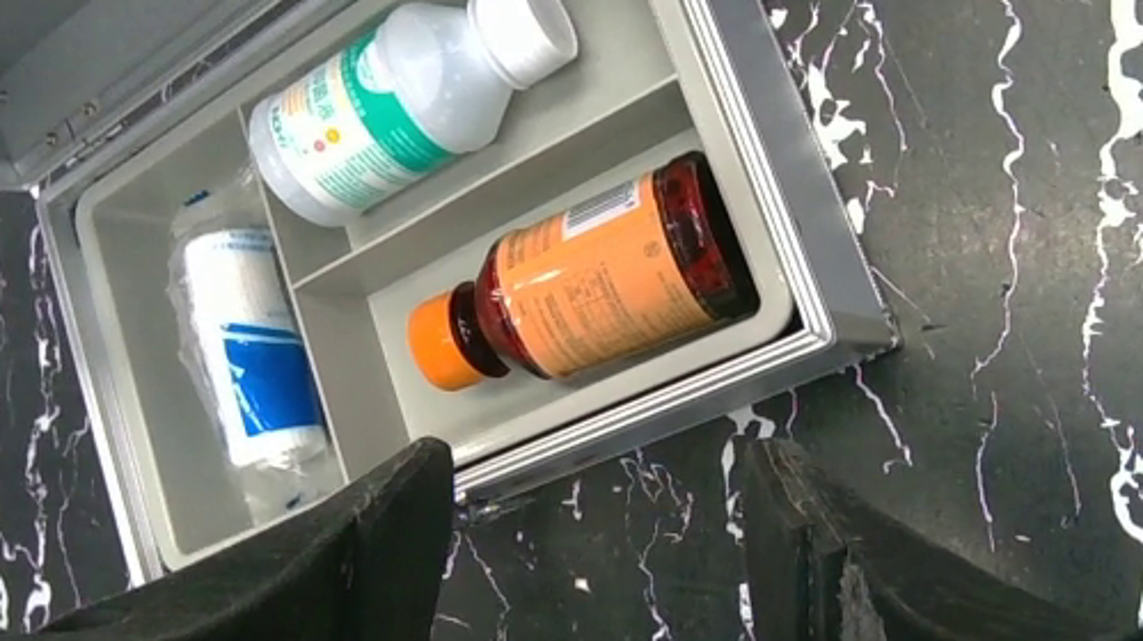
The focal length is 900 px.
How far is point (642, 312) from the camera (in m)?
0.228
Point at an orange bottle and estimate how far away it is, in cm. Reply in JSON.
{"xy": [631, 271], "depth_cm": 22.4}
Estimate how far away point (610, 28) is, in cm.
27.1
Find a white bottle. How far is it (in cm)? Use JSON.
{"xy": [418, 95], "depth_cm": 25.3}
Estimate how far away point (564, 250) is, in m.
0.231
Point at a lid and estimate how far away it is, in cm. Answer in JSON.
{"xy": [518, 14], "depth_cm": 24.6}
